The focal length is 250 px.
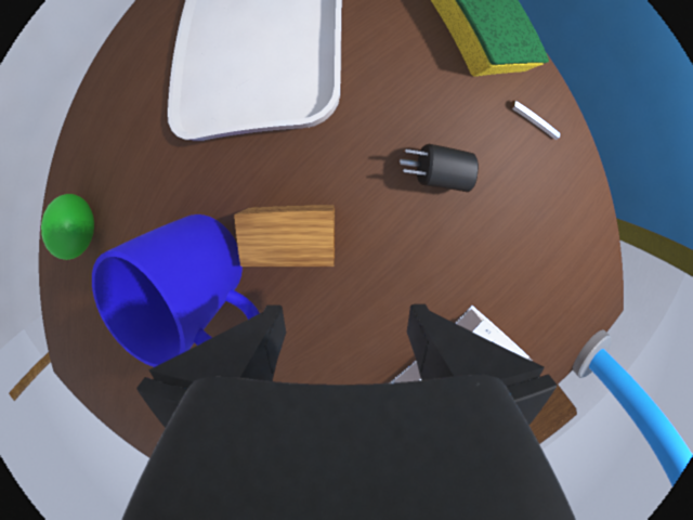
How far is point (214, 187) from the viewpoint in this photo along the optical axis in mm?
164

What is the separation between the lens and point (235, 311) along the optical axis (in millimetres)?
202

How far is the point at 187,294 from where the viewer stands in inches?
4.33

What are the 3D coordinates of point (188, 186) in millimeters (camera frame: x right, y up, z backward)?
(-125, 58, -163)

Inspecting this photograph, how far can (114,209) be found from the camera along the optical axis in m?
0.163

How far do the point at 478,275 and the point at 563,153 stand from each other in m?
0.151

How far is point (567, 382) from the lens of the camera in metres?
1.410

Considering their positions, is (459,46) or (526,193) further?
(526,193)

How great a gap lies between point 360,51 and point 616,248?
1.262 feet

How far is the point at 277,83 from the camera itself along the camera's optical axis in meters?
0.137

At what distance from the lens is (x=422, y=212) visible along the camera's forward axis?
17.5 centimetres

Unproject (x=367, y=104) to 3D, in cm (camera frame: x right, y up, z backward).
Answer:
(1.5, 10.7, -14.7)

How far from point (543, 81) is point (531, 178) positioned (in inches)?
3.87

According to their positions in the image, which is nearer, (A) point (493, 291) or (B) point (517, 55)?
(B) point (517, 55)

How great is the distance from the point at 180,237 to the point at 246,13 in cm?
17.9

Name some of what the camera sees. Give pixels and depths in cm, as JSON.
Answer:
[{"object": "mug", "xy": [182, 276], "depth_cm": 11.0}, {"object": "sponge", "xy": [491, 37], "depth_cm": 9.6}, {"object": "tray", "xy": [255, 66], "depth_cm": 13.1}, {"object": "block", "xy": [286, 236], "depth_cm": 15.2}, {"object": "plug", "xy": [444, 167], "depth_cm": 13.6}, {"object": "ball", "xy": [75, 230], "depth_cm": 12.7}]

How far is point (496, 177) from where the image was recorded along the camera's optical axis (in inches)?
6.49

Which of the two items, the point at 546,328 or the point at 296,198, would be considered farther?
the point at 546,328
